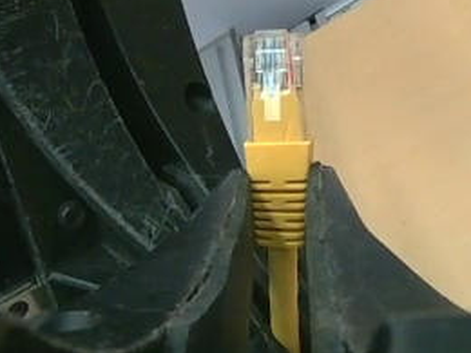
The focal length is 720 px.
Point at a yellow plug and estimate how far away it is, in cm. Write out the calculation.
Pixel: (278, 151)
Edge pixels: (276, 31), (282, 342)
Size in the image = sqrt((282 - 276)^2 + (342 - 31)^2) = 311 px
True size: about 6.7 cm
Depth = focal length * true size / size in the image = 720 * 6.7 / 311 = 15.5 cm
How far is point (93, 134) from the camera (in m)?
0.160
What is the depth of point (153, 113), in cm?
16.8
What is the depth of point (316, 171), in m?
0.140
